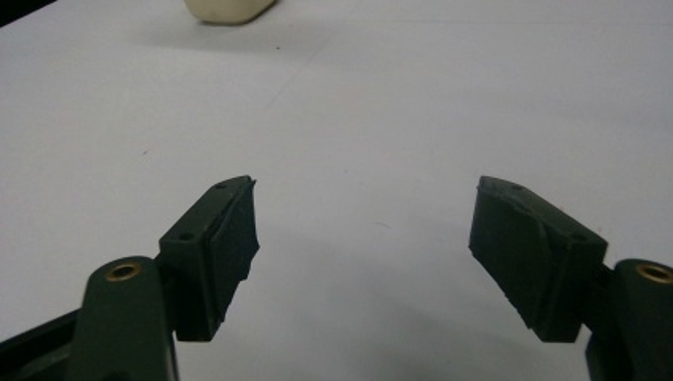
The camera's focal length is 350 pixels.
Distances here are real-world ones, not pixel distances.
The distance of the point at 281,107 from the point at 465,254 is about 15 centimeters.
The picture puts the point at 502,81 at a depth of 21 centimeters.
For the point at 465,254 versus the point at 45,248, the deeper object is the point at 45,248.
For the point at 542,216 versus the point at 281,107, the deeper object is the point at 281,107.
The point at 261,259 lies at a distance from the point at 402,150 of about 9 centimeters.
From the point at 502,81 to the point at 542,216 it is 16 centimeters.
